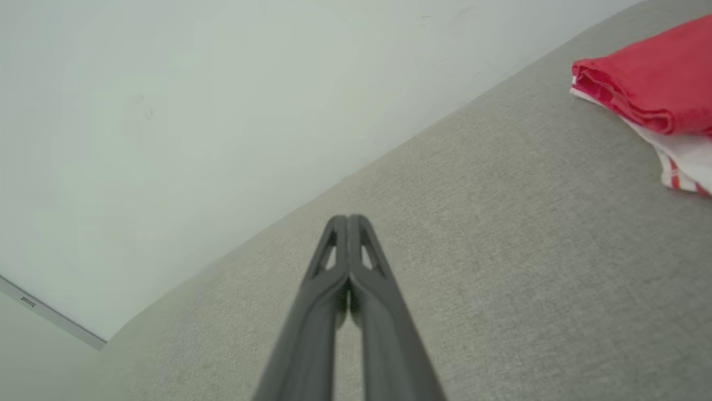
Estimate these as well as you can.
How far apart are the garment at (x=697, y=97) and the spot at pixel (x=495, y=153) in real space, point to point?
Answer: ~14.4 centimetres
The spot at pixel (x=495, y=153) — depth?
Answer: 31.2 centimetres or so.
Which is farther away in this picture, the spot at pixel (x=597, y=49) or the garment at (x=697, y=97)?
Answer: The spot at pixel (x=597, y=49) is further away.
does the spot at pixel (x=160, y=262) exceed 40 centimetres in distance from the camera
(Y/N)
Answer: Y.
